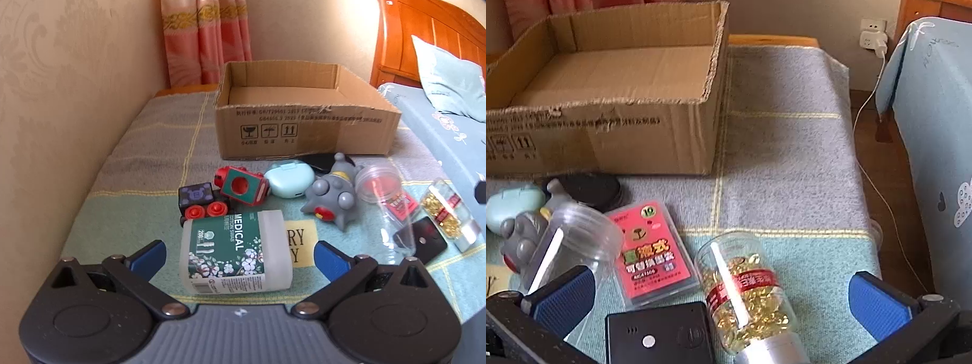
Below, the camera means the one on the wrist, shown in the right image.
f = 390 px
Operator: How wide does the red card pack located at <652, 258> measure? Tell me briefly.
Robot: About 0.049 m, judging by the image.
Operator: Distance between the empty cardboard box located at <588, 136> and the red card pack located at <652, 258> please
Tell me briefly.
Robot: roughly 0.113 m
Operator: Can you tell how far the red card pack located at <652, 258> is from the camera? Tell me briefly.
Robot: I'd estimate 0.270 m.
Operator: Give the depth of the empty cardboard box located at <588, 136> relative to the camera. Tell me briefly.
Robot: Depth: 0.304 m.
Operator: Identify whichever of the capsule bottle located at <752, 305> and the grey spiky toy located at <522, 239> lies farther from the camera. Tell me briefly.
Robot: The grey spiky toy sits farther back.
